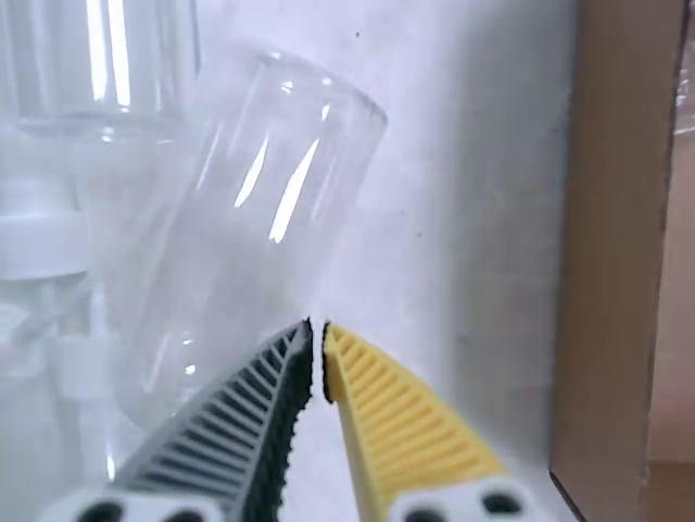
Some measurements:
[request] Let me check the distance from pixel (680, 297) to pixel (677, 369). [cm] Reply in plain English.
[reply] Pixel (677, 369) lies at a distance from pixel (680, 297) of about 2.2cm.
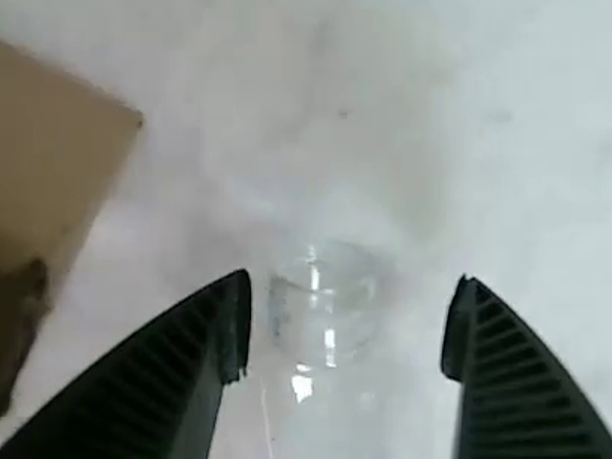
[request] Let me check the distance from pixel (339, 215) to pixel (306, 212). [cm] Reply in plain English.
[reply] Pixel (306, 212) lies at a distance from pixel (339, 215) of about 0.6cm.
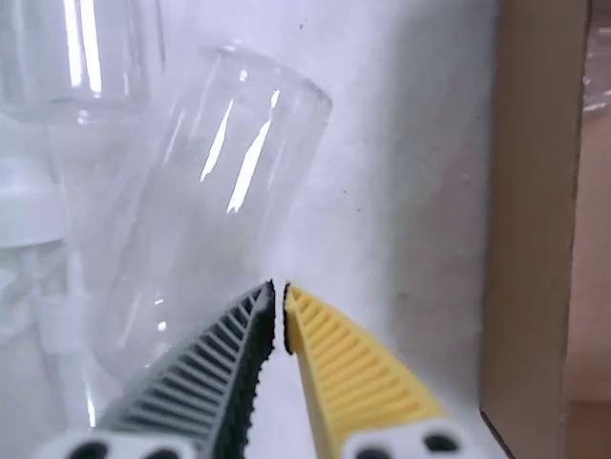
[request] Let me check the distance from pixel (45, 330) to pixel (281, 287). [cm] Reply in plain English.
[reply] Pixel (281, 287) lies at a distance from pixel (45, 330) of about 8.1cm.
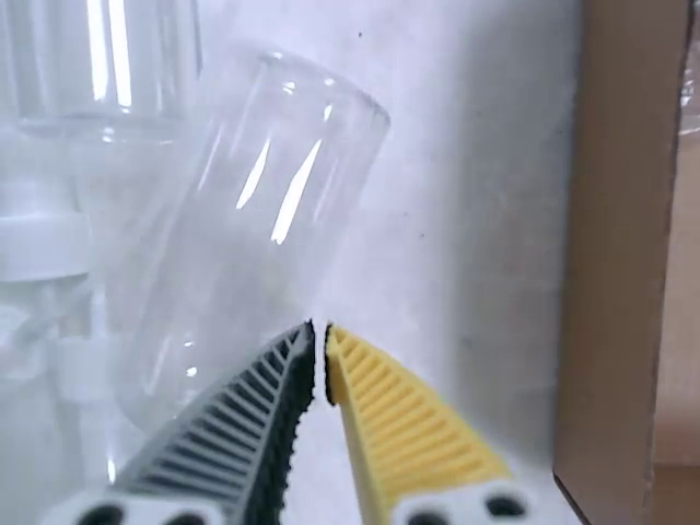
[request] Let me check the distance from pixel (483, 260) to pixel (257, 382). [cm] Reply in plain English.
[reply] Pixel (257, 382) lies at a distance from pixel (483, 260) of about 7.7cm.
